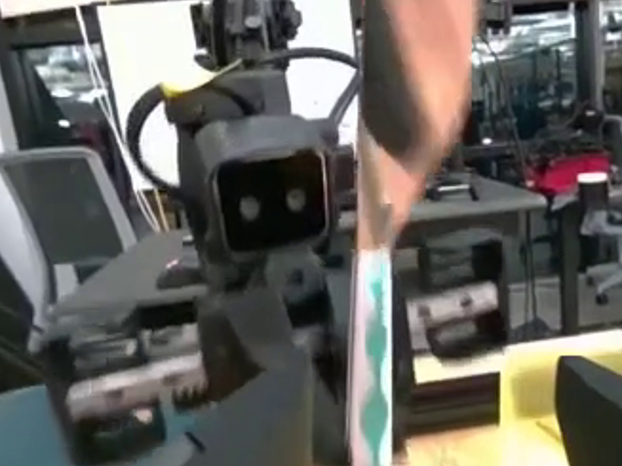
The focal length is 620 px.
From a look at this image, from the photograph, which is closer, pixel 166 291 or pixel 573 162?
pixel 166 291

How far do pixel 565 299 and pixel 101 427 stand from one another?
2724 mm

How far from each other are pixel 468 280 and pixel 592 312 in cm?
318.9

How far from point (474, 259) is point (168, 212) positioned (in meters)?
2.718

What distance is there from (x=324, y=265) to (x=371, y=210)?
103 millimetres

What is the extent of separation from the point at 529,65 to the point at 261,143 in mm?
3513

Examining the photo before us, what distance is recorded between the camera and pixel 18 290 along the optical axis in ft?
10.449

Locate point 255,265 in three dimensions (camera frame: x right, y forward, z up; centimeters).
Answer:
(-2.1, 25.5, -1.3)

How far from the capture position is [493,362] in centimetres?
66.6

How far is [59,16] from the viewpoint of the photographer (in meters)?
3.434

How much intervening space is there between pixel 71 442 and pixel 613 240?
11.439 feet

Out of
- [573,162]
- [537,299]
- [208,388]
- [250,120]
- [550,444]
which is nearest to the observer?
[208,388]

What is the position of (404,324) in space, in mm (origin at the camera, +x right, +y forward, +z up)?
(38, 248, -37)

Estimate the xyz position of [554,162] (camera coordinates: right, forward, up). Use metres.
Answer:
(1.002, 2.445, 0.291)

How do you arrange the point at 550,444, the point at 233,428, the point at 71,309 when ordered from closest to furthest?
the point at 233,428 < the point at 550,444 < the point at 71,309

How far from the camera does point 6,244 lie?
10.795 ft

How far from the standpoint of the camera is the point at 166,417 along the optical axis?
0.248m

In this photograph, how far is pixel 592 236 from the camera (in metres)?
3.299

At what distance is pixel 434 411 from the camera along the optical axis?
575 millimetres

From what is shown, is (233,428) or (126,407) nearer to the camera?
(233,428)

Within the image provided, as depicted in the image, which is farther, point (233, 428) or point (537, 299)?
point (537, 299)

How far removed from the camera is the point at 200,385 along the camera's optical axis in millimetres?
239

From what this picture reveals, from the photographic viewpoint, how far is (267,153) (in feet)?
0.791
